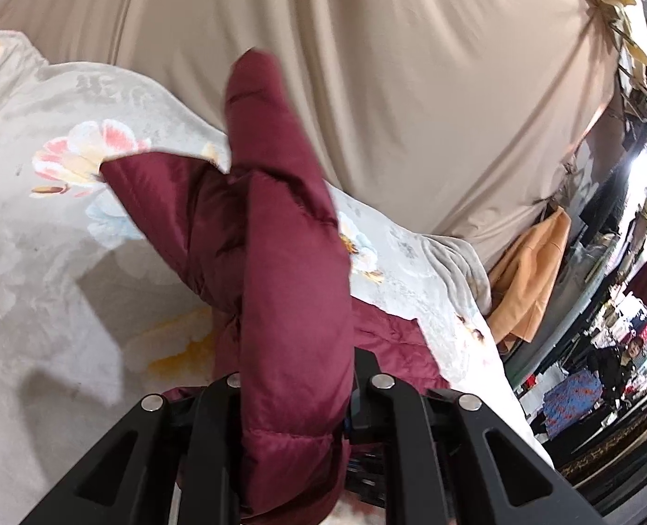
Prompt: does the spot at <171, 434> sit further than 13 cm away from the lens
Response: no

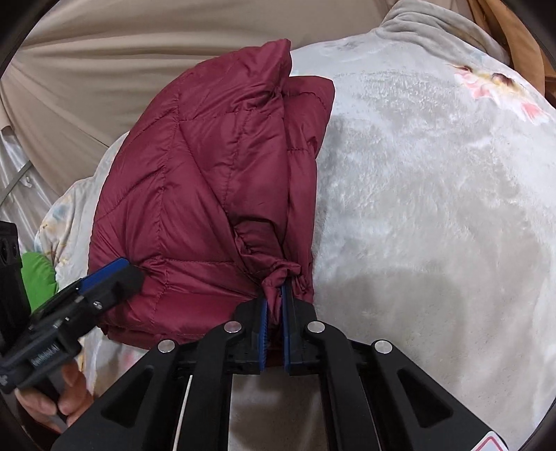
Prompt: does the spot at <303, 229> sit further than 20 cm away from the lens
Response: no

